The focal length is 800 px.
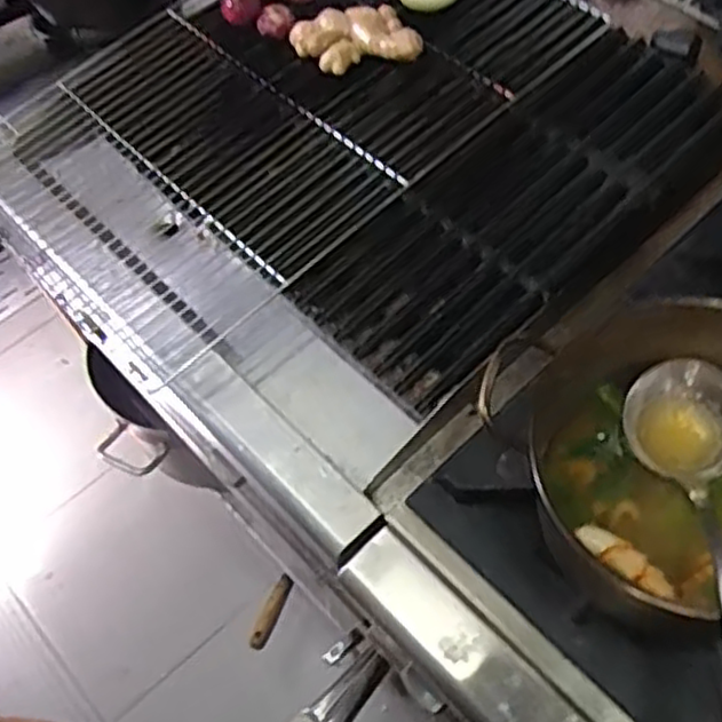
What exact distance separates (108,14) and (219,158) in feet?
1.727

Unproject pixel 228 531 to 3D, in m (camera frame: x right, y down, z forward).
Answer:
(-0.238, 0.314, 1.507)

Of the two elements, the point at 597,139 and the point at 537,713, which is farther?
the point at 597,139

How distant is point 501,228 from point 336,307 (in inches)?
6.59

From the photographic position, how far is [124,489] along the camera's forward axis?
155.2cm

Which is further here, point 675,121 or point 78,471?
point 78,471

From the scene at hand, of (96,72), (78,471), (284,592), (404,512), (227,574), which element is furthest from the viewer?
(78,471)

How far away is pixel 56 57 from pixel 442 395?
2.968ft

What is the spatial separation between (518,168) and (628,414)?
0.931 feet

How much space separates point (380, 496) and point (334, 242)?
243mm

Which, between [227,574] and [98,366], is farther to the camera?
[227,574]

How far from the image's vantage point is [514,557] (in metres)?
0.592

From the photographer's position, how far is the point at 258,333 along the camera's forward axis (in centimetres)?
75.9

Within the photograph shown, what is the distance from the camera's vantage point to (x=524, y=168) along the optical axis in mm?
755

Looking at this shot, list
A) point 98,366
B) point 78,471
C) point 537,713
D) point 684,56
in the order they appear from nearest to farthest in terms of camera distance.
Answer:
1. point 537,713
2. point 684,56
3. point 98,366
4. point 78,471

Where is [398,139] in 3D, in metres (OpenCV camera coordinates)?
(0.040, -0.224, 0.807)

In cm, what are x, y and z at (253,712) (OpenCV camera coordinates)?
(-17.8, 59.8, 139.1)

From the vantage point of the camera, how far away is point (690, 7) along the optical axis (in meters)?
0.870

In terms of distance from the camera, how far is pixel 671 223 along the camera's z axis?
2.445 feet

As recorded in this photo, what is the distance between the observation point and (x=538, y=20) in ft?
2.802

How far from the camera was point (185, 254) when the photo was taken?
81.5 centimetres

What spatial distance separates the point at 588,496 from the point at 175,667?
3.599ft

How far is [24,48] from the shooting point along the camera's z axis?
123.7 centimetres
